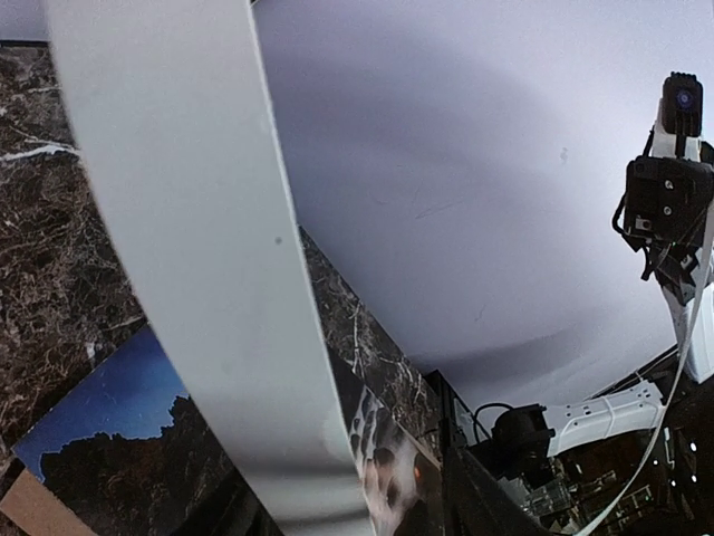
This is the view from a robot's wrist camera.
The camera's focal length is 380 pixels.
- If I'm looking through this camera, how far away is the spot at pixel (536,361)? Use cm. Just the number.
= 66.1
- How far is the spot at pixel (32,310) from me, looking through this camera? Use cm. Just the number.
= 16.4
- Guess how far the spot at pixel (618,384) is from the lens. Use cm. Just the number.
= 65.5
- Distance of the spot at pixel (25,293) from the lens? Use cm. Just the number.
= 16.4
- how far is it the spot at pixel (513,199) to the spot at pixel (618,384)
Use cm. Just the number.
= 49.1
- Check if the spot at pixel (488,465) is closer to camera than the spot at pixel (513,199). Write 1 for yes and 0 for no.
= 1
